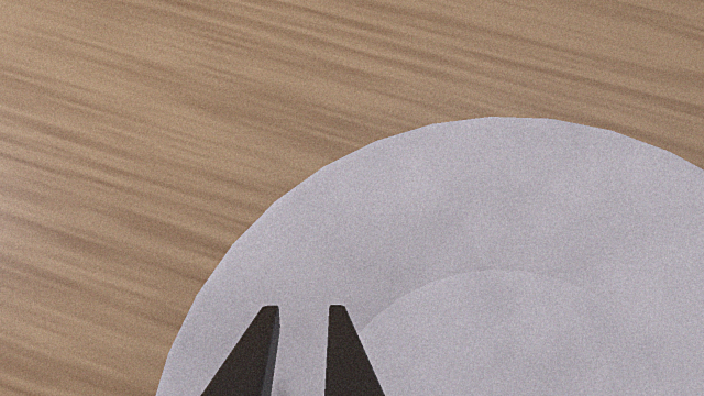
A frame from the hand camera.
Which of the spot at pixel 653,235 and the spot at pixel 101,111 is the camera farther from? The spot at pixel 101,111
If I'm looking through this camera, how far away is the spot at pixel 386,341? 8.2 in
If you measured straight from the spot at pixel 101,111 to the spot at pixel 633,240 with a ruler, what would you get? 7.6 in
Between the spot at pixel 50,25 and the spot at pixel 77,371, how far is it? 5.3 in
